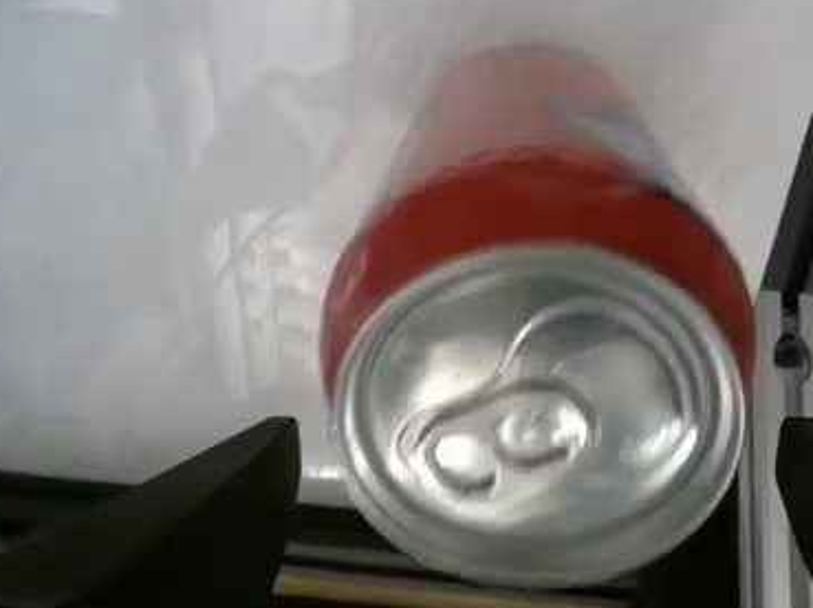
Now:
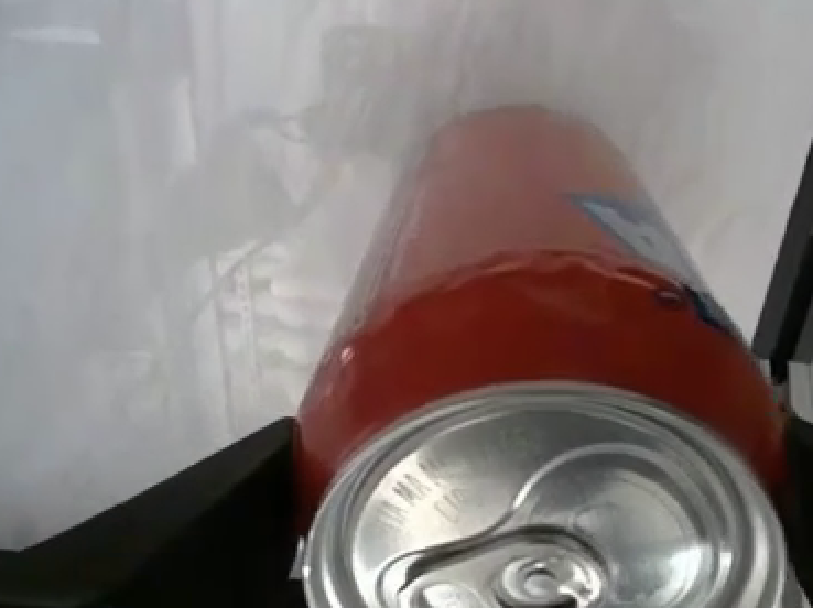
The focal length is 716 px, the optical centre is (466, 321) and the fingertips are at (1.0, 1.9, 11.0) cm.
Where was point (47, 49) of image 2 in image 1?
[71, 19]
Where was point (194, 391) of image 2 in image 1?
[218, 360]
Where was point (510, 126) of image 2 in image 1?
[515, 56]
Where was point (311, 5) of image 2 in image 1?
out of view
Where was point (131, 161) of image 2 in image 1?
[154, 128]
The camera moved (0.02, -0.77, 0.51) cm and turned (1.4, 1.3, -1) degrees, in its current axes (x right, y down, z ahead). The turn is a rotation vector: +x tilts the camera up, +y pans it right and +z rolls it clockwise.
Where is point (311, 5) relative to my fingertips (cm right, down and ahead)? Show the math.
Same point in image 1: out of view, so can't triangulate
Depth by eye ≈ 17.3 cm
Right of the camera = (x - centre x) * depth / focal length = (311 - 466) * 17.3 / 716 = -3.7 cm
Down from the camera = (y - centre y) * depth / focal length = (5 - 321) * 17.3 / 716 = -7.6 cm
From the fingertips = (right, down, depth) - fingertips = (-3.7, -7.6, 17.3) - (1.0, 1.9, 11.0) = (-4.7, -9.5, 6.3) cm
Would the fingertips close on that exact spot? no
